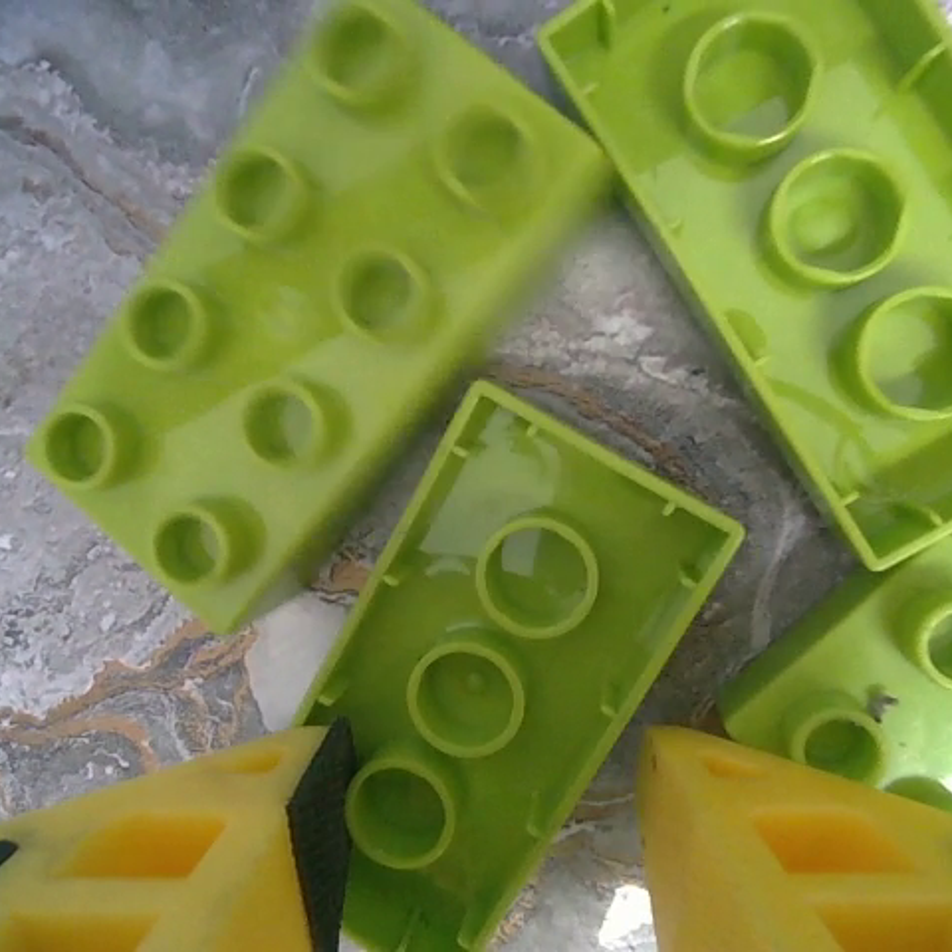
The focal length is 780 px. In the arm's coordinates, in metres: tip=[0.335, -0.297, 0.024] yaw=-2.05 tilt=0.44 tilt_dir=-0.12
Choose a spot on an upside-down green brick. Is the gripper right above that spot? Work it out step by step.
Upside-down green brick: pixel (520, 655)
Where the gripper would land: (490, 770)
Offset right in the image ~ 0.004 m
Offset up in the image ~ 0.016 m
Image right, in the arm's axes = (cos(yaw), sin(yaw)) = (cos(-2.05), sin(-2.05)) = (-0.461, -0.887)
Image up, in the arm's axes = (-sin(yaw), cos(yaw)) = (0.887, -0.461)
Move = offset right * image right + offset up * image up = 0.004 * (-0.461, -0.887) + 0.016 * (0.887, -0.461) = (0.012, -0.011) m
New position = tip + move = (0.335, -0.297) + (0.012, -0.011) = (0.347, -0.308) m
Length of the move = sqrt(0.012**2 + (-0.011)**2) = 0.016 m
Lined up (within 0.02 m)? 0.016 < 0.02, so yes
